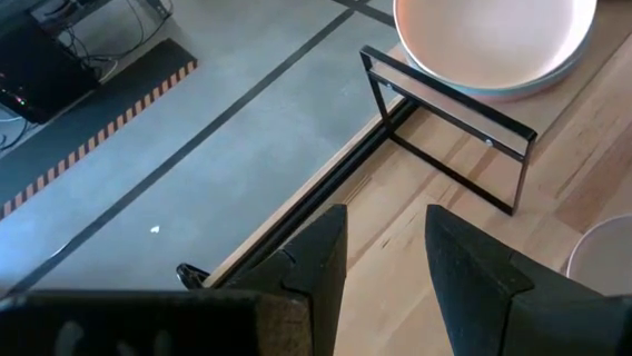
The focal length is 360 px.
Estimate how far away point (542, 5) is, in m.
0.378
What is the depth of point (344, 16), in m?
2.195
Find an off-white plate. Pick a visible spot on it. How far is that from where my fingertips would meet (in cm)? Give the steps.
Where the fingertips would meet: at (391, 221), depth ≈ 11.0 cm
Off-white plate: at (493, 11), depth ≈ 39.2 cm
Ahead = object depth − fingertip depth = 39.2 − 11.0 = 28.2 cm
Right of the fingertips ≈ 13.8 cm
Down from the fingertips ≈ -18.0 cm
Total distance = √(ahead² + right² + down²) = √(28.2² + 13.8² + (-18.0)²) = 36.2 cm
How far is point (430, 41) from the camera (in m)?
0.375
